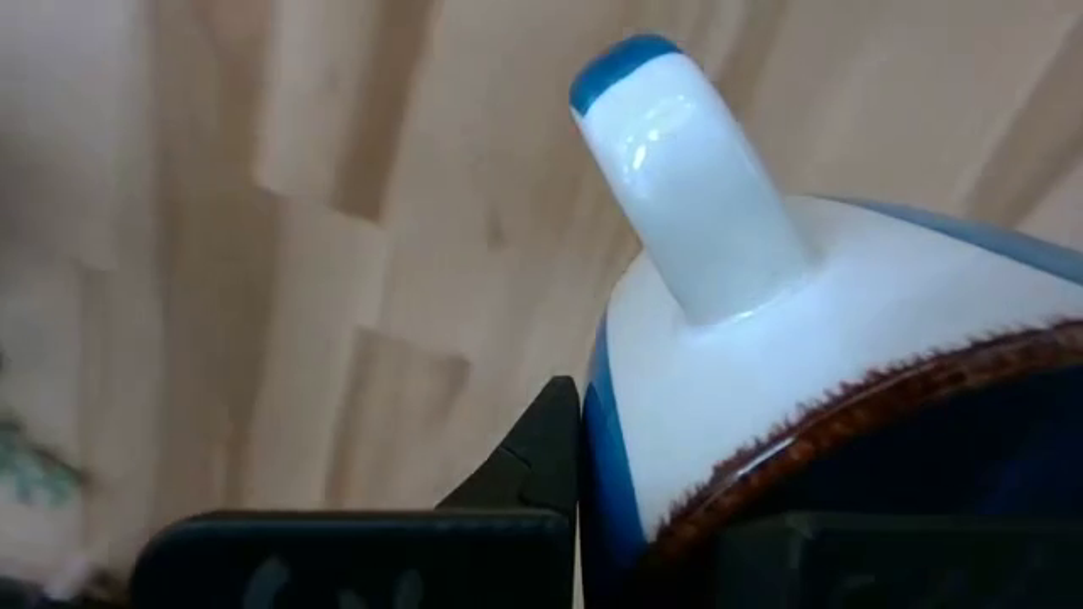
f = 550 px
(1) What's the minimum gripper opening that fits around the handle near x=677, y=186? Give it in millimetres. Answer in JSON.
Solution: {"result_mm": 16}
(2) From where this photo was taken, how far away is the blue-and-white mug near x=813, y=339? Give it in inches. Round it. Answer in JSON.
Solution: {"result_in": 2}
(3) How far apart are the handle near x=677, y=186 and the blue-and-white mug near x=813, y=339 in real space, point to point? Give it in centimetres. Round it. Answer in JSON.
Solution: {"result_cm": 2}
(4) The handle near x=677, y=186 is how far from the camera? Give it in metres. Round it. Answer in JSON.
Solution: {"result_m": 0.06}
